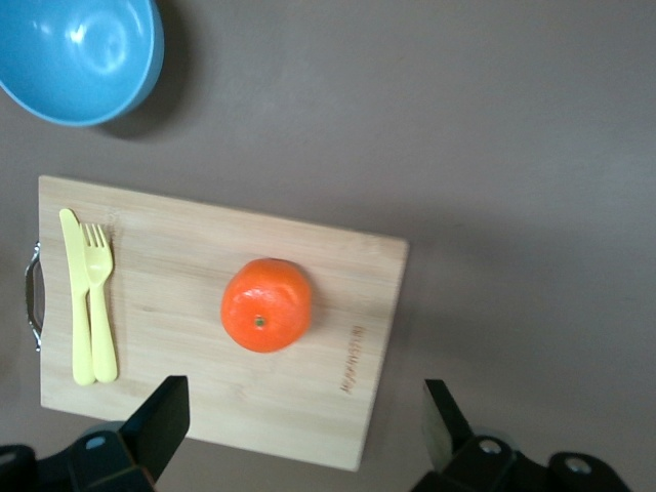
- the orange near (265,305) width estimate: 0.072 metres
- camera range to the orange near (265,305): 0.303 metres
